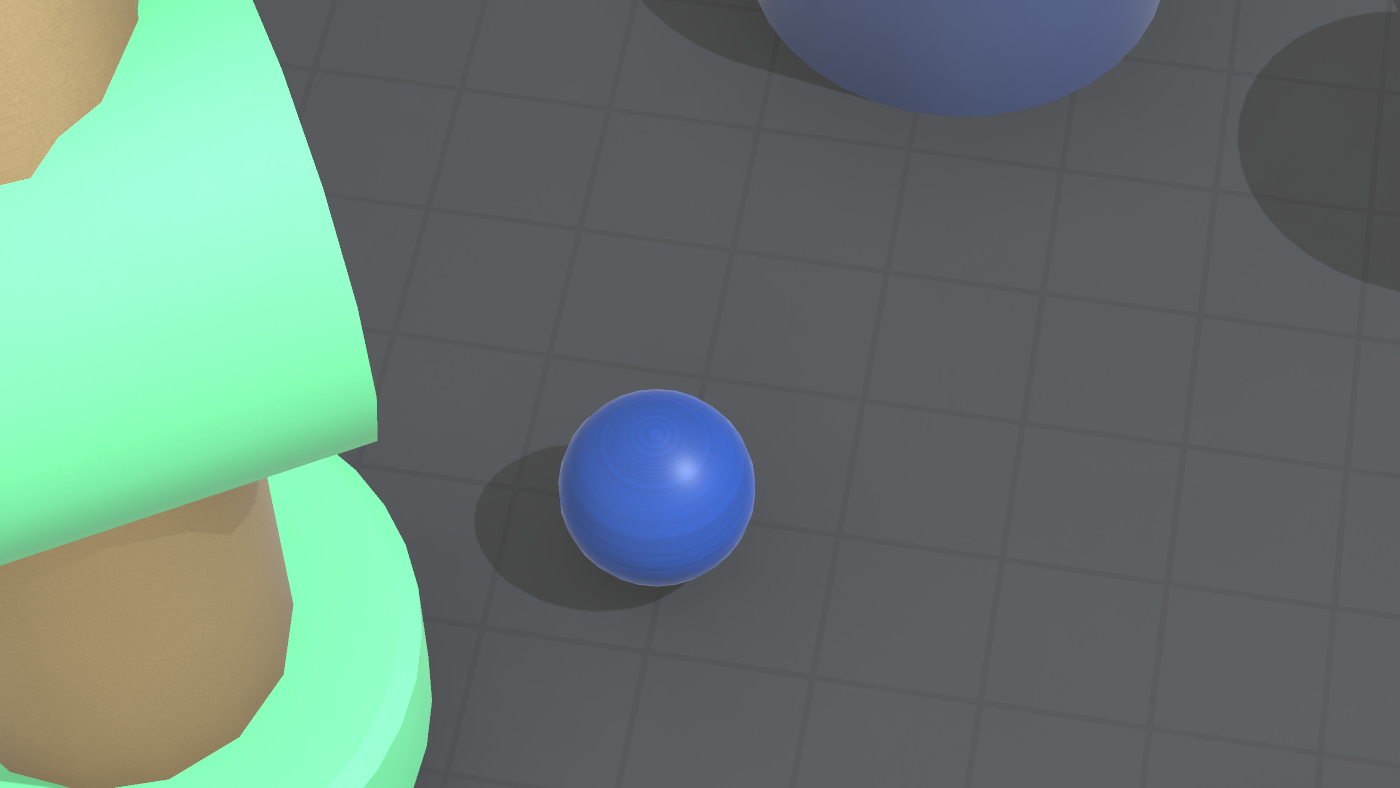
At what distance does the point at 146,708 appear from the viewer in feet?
2.12

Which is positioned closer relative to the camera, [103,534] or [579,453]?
[103,534]

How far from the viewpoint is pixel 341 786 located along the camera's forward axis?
66.9 centimetres

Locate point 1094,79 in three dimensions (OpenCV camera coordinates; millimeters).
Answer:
(89, -71, 804)

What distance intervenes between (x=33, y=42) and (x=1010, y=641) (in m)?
0.27

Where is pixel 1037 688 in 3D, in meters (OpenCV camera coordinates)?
(0.068, 0.059, 0.718)

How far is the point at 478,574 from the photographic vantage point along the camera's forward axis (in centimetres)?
73.4

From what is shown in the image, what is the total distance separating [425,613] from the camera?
0.73 m

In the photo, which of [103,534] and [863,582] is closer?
[103,534]

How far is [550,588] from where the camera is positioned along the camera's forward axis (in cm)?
73.2

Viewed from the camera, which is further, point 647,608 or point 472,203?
point 472,203

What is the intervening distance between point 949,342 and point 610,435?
94 mm

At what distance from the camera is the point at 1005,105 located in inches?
31.40

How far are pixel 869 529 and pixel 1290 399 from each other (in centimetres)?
9.6

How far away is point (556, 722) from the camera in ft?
2.35

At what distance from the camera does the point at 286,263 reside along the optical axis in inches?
21.93

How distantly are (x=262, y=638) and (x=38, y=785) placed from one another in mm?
51
